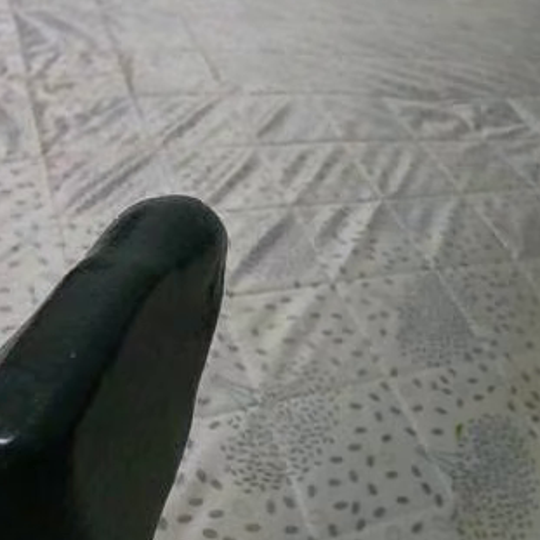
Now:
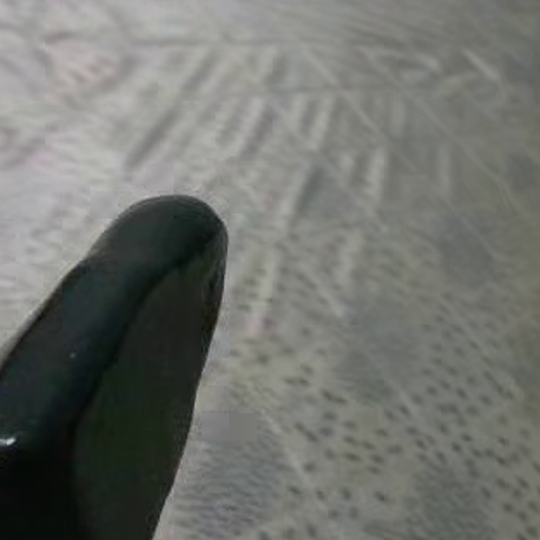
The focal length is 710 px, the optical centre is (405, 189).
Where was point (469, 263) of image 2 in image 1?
[436, 334]
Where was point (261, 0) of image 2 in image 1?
[287, 52]
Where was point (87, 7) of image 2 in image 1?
[101, 59]
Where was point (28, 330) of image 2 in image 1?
on the gripper
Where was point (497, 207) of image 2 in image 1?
[494, 272]
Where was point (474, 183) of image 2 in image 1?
[474, 244]
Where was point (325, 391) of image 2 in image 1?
[200, 469]
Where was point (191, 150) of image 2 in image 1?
[151, 198]
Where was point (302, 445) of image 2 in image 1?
hidden
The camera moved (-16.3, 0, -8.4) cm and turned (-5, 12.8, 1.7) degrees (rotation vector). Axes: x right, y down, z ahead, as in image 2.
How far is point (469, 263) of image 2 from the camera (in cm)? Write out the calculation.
In image 1: (436, 334)
Lens distortion: small
Corrected for the turn = (436, 334) rotated by (5, -12.8, -1.7) degrees = (280, 273)
Parallax in x = 280 − 469 = -189 px
Pixels from centre = 280 − 405 = -125 px
Depth = (focal length × move right − pixels from centre × move ahead) ÷ parallax = (710 × (-16.3) − (-125) × (-8.4)) ÷ (-189) = (-11573 − 1050) ÷ (-189) = -12623 ÷ (-189) = 66.8 cm
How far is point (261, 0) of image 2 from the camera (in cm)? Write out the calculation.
In image 1: (287, 52)
Lens distortion: small
Corrected for the turn = (287, 52) rotated by (5, -12.8, -1.7) degrees = (105, -19)
Parallax in x = 105 − 261 = -156 px
Pixels from centre = 105 − 405 = -300 px
Depth = (focal length × move right − pixels from centre × move ahead) ÷ parallax = (710 × (-16.3) − (-300) × (-8.4)) ÷ (-156) = (-11573 − 2520) ÷ (-156) = -14093 ÷ (-156) = 90.3 cm
